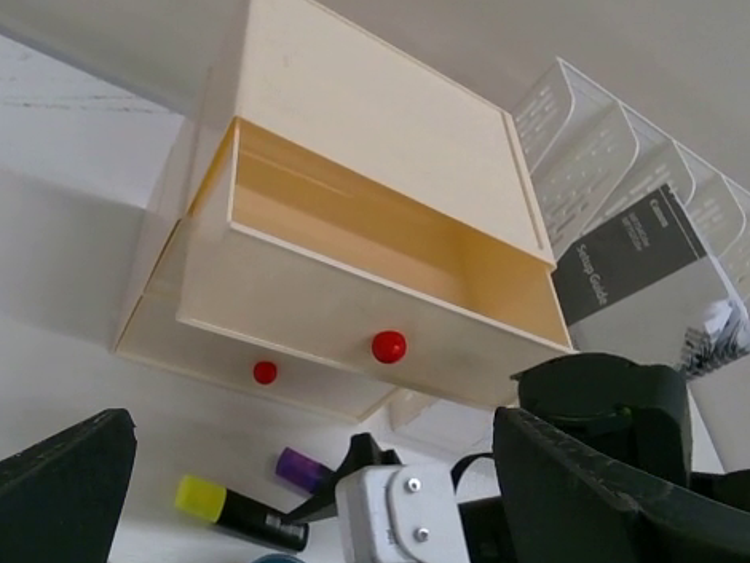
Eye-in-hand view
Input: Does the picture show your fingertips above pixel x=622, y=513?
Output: yes
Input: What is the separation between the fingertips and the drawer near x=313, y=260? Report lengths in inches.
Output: 6.0
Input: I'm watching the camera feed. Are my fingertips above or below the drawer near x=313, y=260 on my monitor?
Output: below
